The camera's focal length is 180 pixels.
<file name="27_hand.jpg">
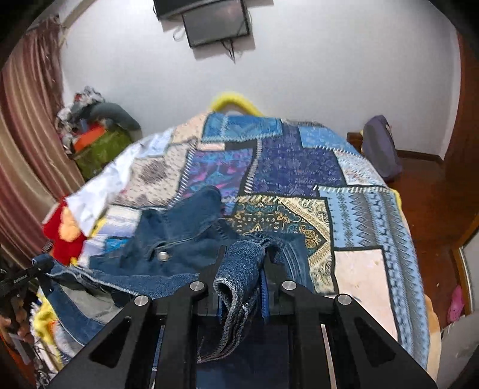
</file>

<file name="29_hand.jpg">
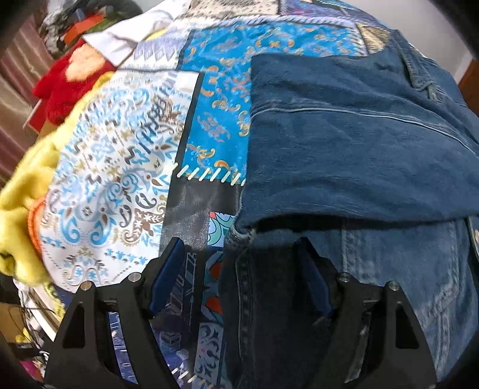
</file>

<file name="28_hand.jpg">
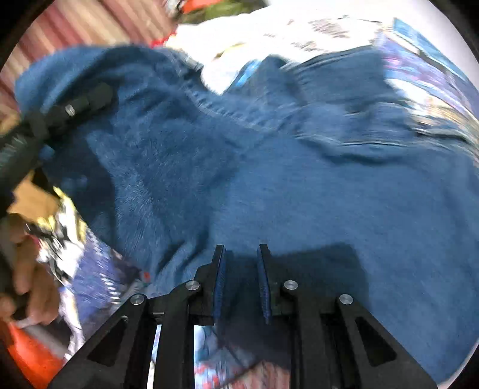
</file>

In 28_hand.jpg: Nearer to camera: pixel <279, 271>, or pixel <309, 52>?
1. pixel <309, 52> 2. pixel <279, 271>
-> 2
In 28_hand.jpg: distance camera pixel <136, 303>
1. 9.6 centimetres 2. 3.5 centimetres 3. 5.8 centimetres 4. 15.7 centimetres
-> 3
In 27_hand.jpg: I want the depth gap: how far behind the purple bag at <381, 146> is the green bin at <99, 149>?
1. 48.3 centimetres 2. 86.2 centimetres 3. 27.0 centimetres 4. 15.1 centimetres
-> 4
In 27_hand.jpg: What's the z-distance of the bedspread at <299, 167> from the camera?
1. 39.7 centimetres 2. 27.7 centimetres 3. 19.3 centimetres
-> 1
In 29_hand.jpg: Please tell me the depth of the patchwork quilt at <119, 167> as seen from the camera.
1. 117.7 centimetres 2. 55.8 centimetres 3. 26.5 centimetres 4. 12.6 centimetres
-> 4
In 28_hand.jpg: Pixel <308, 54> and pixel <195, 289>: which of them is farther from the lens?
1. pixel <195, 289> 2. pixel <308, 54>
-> 2
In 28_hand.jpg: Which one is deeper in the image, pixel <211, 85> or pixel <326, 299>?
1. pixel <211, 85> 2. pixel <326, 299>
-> 1
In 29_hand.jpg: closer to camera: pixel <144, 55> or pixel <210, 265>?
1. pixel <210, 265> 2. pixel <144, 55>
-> 1
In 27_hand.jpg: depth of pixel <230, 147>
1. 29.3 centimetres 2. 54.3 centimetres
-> 2
